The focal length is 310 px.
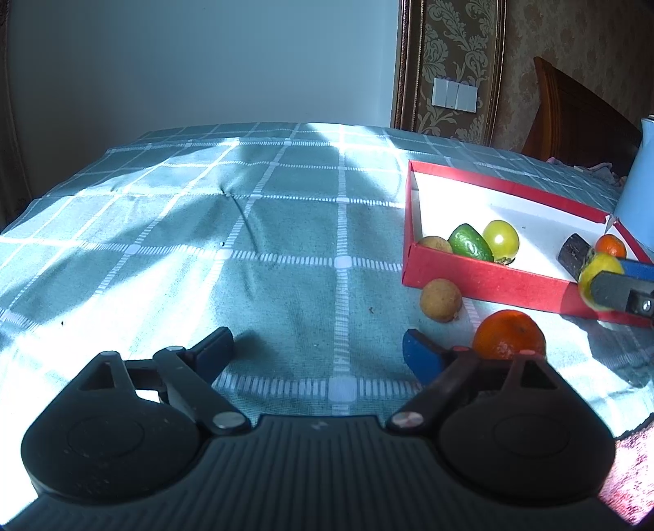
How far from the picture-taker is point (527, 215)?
305 mm

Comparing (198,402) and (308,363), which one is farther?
(308,363)

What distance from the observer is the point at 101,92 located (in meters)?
0.611

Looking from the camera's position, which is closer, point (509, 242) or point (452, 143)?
point (509, 242)

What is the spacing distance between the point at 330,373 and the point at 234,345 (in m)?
0.055

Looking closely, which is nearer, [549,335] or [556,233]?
[549,335]

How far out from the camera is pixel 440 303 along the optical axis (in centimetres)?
16.7

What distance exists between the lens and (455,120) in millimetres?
825

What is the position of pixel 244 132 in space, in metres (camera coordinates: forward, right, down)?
(0.545, -0.146, -0.245)

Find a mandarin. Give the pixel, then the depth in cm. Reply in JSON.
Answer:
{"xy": [511, 335], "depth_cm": 12.9}

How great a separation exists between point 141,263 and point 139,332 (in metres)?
0.074

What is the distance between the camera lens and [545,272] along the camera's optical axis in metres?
0.221

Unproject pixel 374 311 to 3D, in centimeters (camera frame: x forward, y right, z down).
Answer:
(18.3, 3.4, 3.3)

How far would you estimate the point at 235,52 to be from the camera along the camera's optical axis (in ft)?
2.168

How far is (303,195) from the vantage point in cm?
31.6

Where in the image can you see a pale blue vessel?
(638, 184)

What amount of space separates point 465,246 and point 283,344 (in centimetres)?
14.3

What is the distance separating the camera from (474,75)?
74.4 centimetres

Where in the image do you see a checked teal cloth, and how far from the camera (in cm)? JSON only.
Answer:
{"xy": [245, 253], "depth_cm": 22.8}

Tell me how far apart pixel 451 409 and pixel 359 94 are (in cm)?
88.9

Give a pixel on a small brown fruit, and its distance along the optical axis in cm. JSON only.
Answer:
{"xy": [440, 300], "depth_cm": 16.7}
